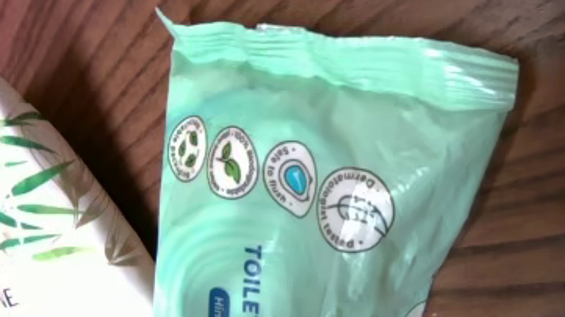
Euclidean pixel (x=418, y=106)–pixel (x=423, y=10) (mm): 22
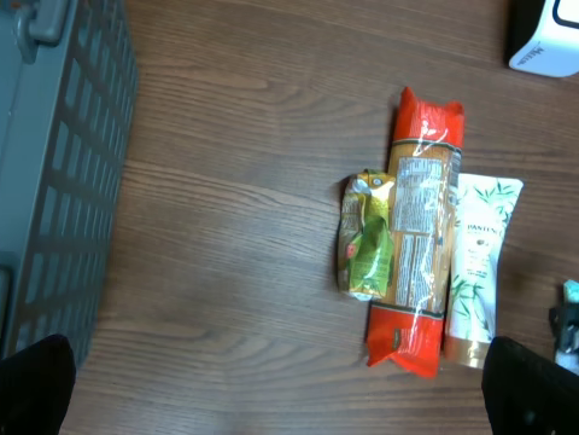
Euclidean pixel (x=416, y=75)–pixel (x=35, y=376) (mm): 495
